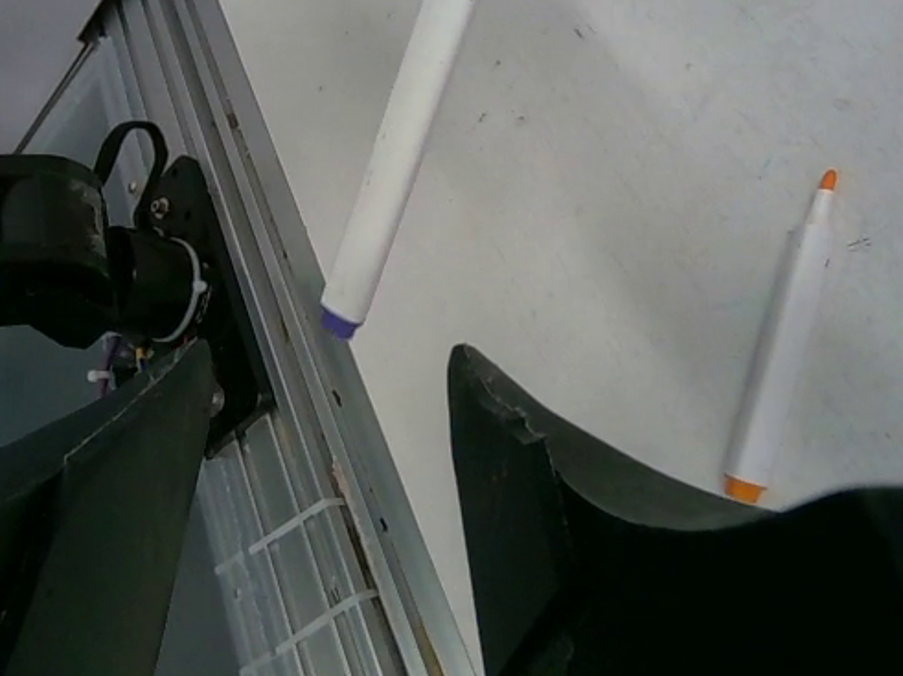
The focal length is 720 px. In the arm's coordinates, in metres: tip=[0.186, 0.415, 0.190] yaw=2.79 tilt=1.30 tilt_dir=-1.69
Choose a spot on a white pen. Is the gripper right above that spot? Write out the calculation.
White pen: at (786, 335)
Going straight down, the gripper lands at: (626, 436)
Gap right in the image ~ 0.060 m
Gap up in the image ~ 0.029 m
Image right, in the arm's axes = (cos(yaw), sin(yaw)) = (cos(2.79), sin(2.79)) = (-0.939, 0.344)
Image up, in the arm's axes = (-sin(yaw), cos(yaw)) = (-0.344, -0.939)
Move = gap right * image right + gap up * image up = 0.060 * (-0.939, 0.344) + 0.029 * (-0.344, -0.939) = (-0.066, -0.007) m
New position = tip + move = (0.186, 0.415) + (-0.066, -0.007) = (0.120, 0.408) m
Length of the move = sqrt((-0.066)**2 + (-0.007)**2) = 0.066 m
Lined up (within 0.02 m)? 0.066 >= 0.02, so no
